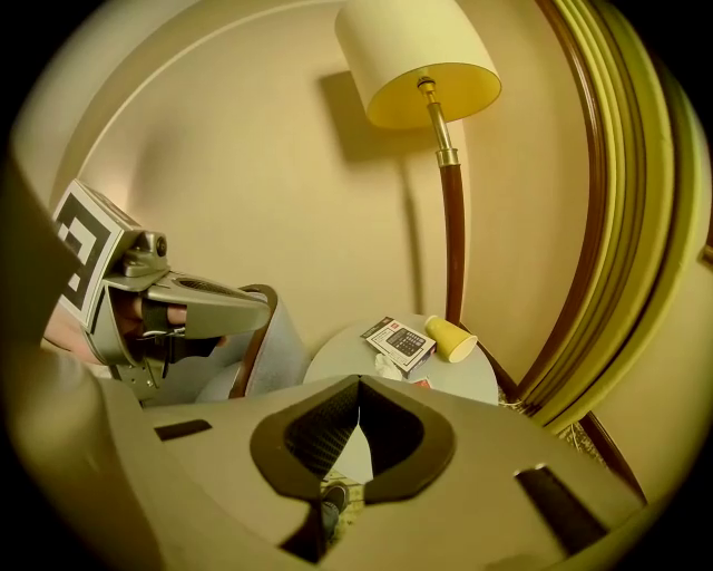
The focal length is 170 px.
The camera is separated from the surface at [461, 230] by forty-seven centimetres.
Seen from the camera, the surface at [253, 348] lies at a depth of forty-one centimetres.
Measured from the camera, the closer of the surface at [338, 177] and the surface at [245, 259] is the surface at [338, 177].
Going straight from the surface at [404, 245] to the surface at [253, 348] covers seventy-four centimetres.
